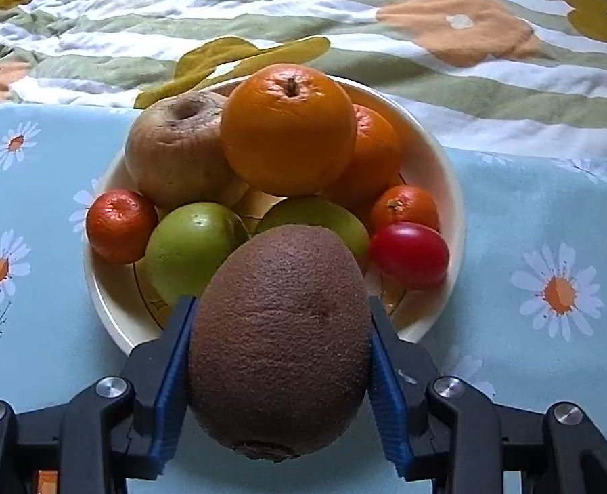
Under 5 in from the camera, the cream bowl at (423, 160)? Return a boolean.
false
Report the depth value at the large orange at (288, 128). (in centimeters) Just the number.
15.6
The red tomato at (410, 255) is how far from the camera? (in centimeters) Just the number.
17.1
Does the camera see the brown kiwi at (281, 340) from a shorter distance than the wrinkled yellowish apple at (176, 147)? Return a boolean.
true
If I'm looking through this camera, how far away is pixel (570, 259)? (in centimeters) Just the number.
21.4
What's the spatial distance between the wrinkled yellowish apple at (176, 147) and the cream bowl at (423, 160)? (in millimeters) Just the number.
131
